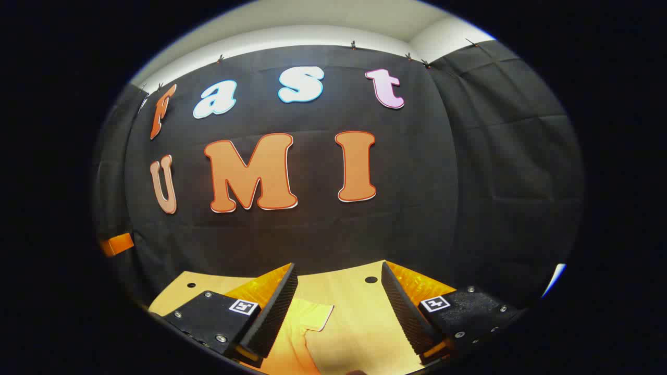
1. what depth is point (399, 90) at
Use a full sentence.
Point (399, 90) lies at roughly 57.9 cm from the camera.
2. what depth is point (464, 142) at
Use a full sentence.
Point (464, 142) lies at roughly 49.8 cm from the camera.
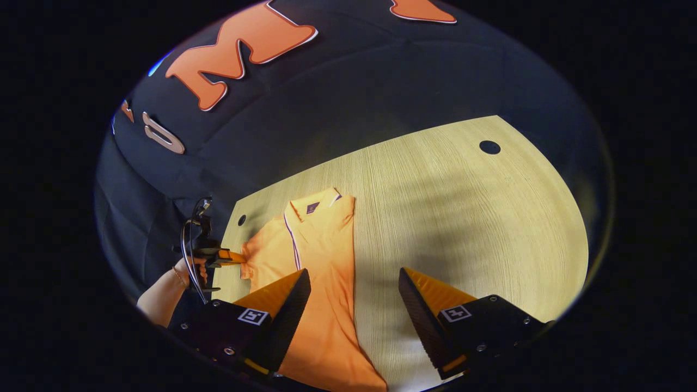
3. what depth is the orange polo shirt near (321, 272) at
Use a full sentence.
The orange polo shirt near (321, 272) lies at roughly 30.6 cm from the camera.
4. what depth is the wooden table near (462, 218) at
Use a full sentence.
The wooden table near (462, 218) lies at roughly 25.4 cm from the camera.
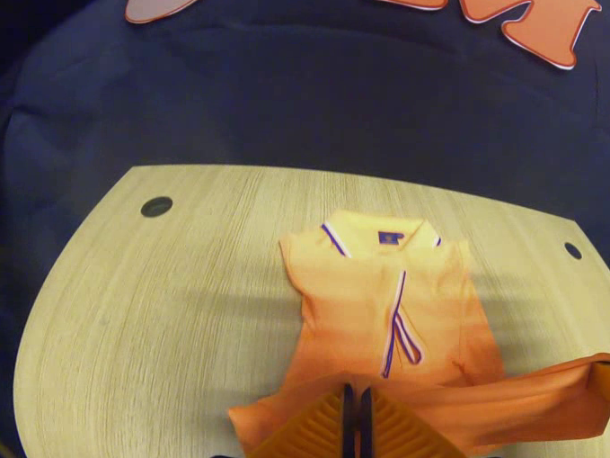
5. what depth is the black cloth wall near (340, 103) at
Use a full sentence.
The black cloth wall near (340, 103) lies at roughly 43.9 cm from the camera.
6. what depth is the orange polo shirt near (391, 301) at
Use a full sentence.
The orange polo shirt near (391, 301) lies at roughly 31.8 cm from the camera.
